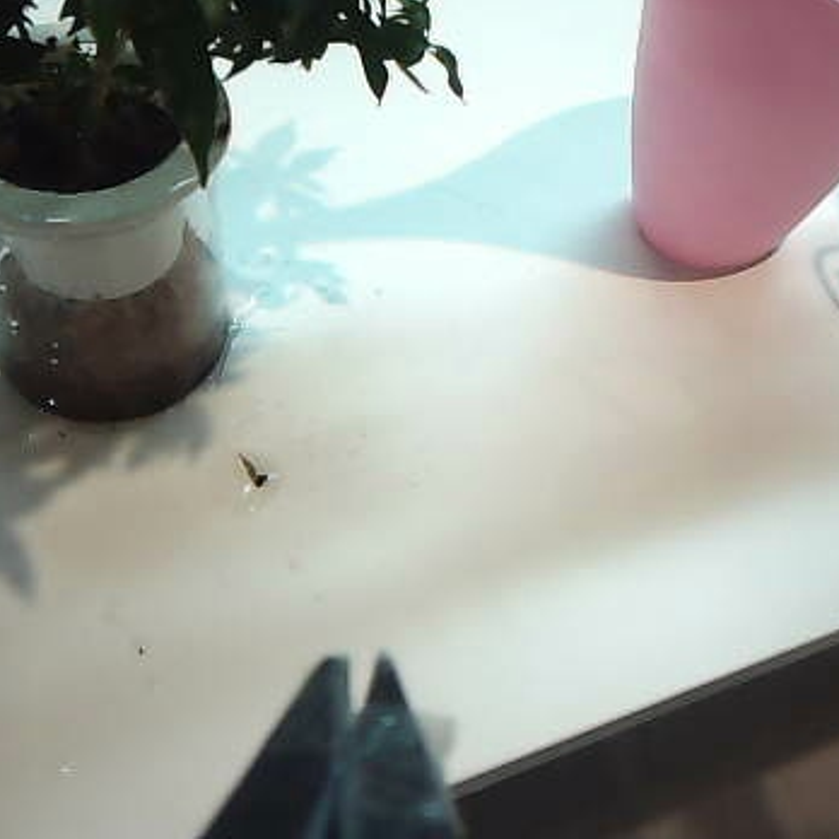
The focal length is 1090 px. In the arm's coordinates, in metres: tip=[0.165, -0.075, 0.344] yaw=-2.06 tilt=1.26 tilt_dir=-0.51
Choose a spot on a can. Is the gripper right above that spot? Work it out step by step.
Can: pixel (806, 47)
Where the gripper would land: below the image
Gap right in the image ≈ 0.151 m
Gap up in the image ≈ 0.317 m
Image right, in the arm's axes = (cos(yaw), sin(yaw)) = (cos(-2.06), sin(-2.06)) = (-0.470, -0.883)
Image up, in the arm's axes = (-sin(yaw), cos(yaw)) = (0.883, -0.470)
Move = gap right * image right + gap up * image up = 0.151 * (-0.470, -0.883) + 0.317 * (0.883, -0.470) = (0.209, -0.282) m
Goal = tip + move = (0.165, -0.075) + (0.209, -0.282) = (0.374, -0.357) m
Length of the move = sqrt(0.209^2 + (-0.282)^2) = 0.351 m
Lined up (within 0.02 m)? 0.351 >= 0.02, so no
